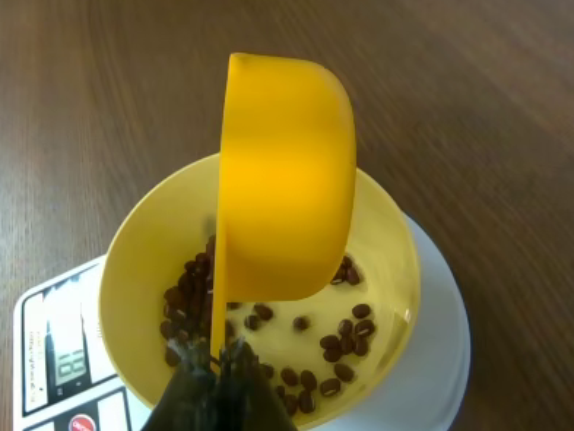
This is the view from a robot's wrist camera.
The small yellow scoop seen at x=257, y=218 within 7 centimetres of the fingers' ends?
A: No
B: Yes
B
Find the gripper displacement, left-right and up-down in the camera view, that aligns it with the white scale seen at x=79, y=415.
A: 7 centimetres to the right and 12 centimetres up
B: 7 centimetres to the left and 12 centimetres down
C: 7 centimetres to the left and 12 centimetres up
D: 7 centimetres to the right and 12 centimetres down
B
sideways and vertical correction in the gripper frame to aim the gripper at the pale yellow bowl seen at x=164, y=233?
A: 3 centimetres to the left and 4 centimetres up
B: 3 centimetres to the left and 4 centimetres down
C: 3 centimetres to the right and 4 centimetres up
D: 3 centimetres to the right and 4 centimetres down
B
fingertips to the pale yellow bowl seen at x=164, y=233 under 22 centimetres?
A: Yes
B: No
A
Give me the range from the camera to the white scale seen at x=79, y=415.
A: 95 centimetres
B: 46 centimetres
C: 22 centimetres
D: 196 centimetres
C
